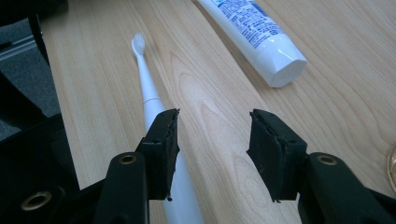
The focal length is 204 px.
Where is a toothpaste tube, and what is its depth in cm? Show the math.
Pixel: (254, 32)
Edge pixels: (237, 46), (270, 18)
Apparent size = √((270 − 237)² + (46 − 18)²) = 43 px
Real size ≈ 3.9 cm
Distance from the camera = focal length × real size ÷ apparent size = 204 × 3.9 ÷ 43 = 18.5 cm
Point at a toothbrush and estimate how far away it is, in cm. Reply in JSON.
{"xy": [148, 95], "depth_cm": 18.4}
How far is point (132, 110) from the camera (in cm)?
19.7
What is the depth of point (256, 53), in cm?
18.1
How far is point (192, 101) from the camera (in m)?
0.197
